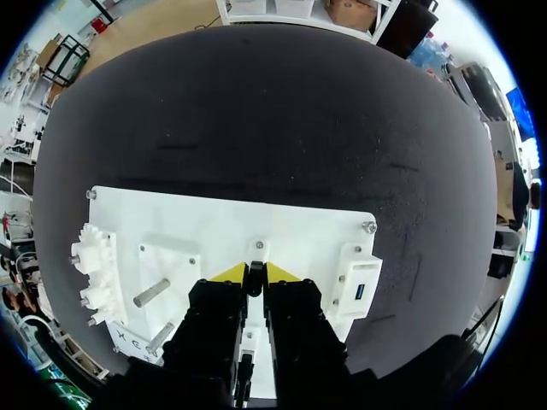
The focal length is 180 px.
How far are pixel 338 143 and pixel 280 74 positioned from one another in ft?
0.281

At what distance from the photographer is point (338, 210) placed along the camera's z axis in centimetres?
12.9

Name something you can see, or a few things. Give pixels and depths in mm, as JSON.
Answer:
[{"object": "small dark plug", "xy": [254, 277], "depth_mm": 96}]

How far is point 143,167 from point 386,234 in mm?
235

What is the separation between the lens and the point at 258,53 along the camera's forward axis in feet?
0.468

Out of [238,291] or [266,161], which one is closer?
[238,291]

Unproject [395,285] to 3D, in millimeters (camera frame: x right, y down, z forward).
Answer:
(135, 88, 132)

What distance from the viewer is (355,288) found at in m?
0.105

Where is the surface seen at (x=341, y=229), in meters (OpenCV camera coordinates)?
(0.059, 0.023, 0.127)

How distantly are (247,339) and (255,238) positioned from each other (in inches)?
3.79

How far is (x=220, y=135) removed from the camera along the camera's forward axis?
0.141 m

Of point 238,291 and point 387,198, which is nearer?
point 238,291

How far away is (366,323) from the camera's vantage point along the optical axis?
0.432 ft

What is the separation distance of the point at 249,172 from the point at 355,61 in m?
0.176

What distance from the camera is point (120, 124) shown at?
0.146 m

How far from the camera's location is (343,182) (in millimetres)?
137

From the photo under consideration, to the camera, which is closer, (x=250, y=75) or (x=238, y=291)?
(x=238, y=291)

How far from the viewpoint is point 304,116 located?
0.458ft
